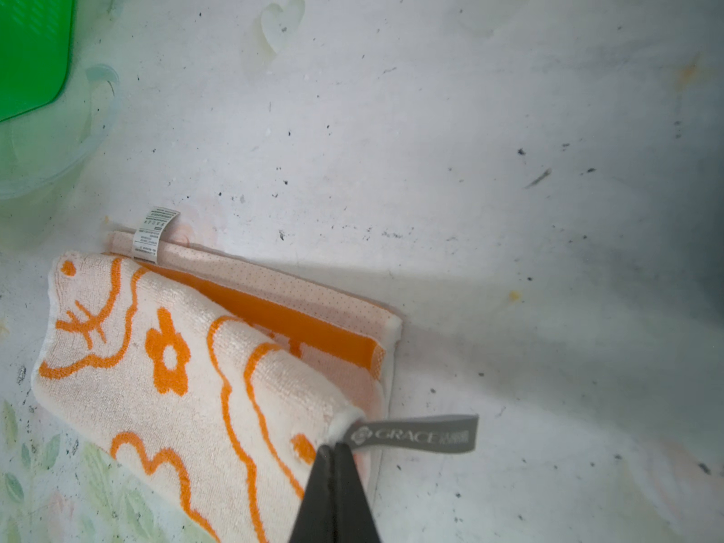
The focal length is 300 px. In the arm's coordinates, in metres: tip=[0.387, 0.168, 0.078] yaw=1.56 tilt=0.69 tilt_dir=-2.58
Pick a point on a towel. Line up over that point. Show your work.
Towel: at (210, 364)
Spot straight below the gripper: (380, 407)
Gap right in the picture ≈ -0.080 m
Gap up in the picture ≈ 0.020 m
Picture right, in the arm's axes = (cos(yaw), sin(yaw)) = (cos(1.56), sin(1.56)) = (0.011, 1.000)
Picture up, in the arm's axes = (-sin(yaw), cos(yaw)) = (-1.000, 0.011)
Move = gap right · picture right + gap up · picture up = -0.080 · (0.011, 1.000) + 0.020 · (-1.000, 0.011) = (-0.021, -0.080) m
Goal = tip + move = (0.387, 0.168) + (-0.021, -0.080) = (0.366, 0.088) m
Length of the move = √((-0.021)² + (-0.080)²) = 0.083 m
Already lined up (within 0.02 m)? 0.083 ≥ 0.02, so no
